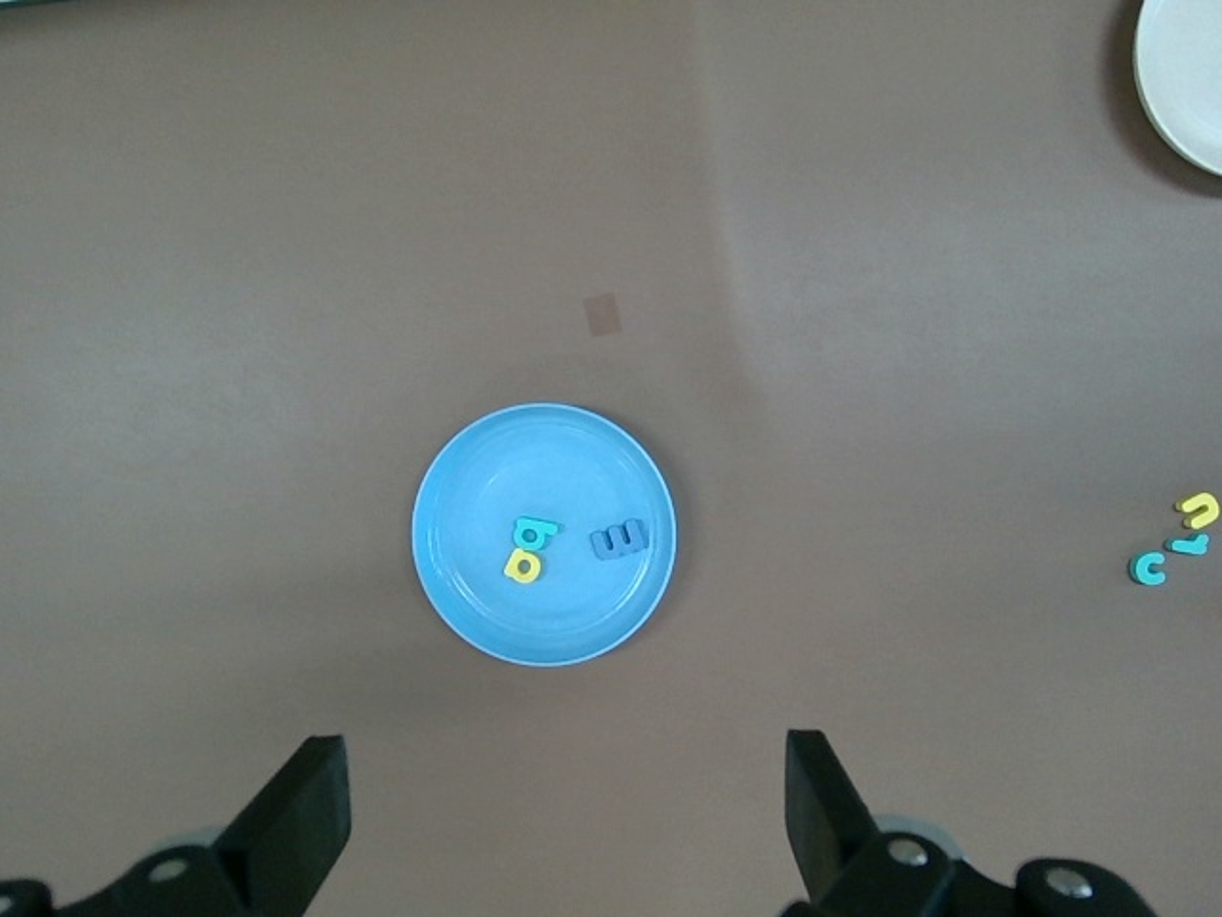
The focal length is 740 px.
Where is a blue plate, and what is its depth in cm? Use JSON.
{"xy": [545, 535], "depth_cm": 56.3}
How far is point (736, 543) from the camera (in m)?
0.570
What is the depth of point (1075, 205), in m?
0.543
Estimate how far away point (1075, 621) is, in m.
0.564
